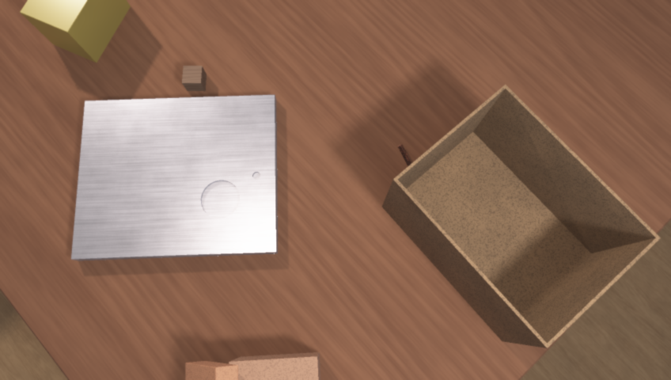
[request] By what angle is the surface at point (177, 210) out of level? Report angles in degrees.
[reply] Approximately 0 deg.
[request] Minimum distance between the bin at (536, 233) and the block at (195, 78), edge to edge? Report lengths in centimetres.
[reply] Approximately 23 cm.
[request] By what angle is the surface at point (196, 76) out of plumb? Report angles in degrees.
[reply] Approximately 89 deg.
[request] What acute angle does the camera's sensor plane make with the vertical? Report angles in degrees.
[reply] Approximately 76 deg.
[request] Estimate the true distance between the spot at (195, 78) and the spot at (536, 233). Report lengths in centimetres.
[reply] Approximately 40 cm.
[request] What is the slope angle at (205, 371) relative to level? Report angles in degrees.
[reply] Approximately 58 deg.
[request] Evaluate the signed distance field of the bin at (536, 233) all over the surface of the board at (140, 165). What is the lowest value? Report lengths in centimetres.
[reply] Approximately 11 cm.
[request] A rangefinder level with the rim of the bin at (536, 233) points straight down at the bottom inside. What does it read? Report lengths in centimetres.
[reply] Approximately 11 cm.
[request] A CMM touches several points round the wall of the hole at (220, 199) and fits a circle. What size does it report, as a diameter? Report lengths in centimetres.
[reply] Approximately 4 cm.
